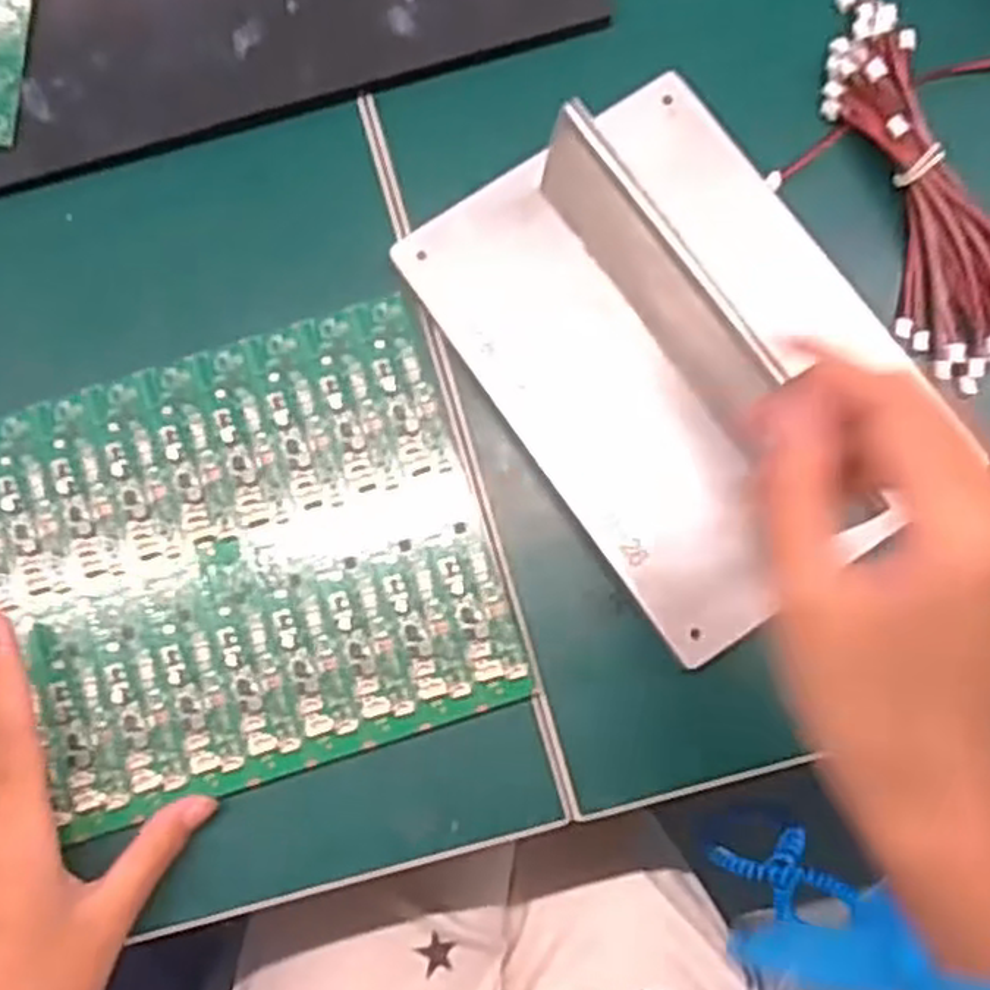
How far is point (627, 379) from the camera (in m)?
0.334
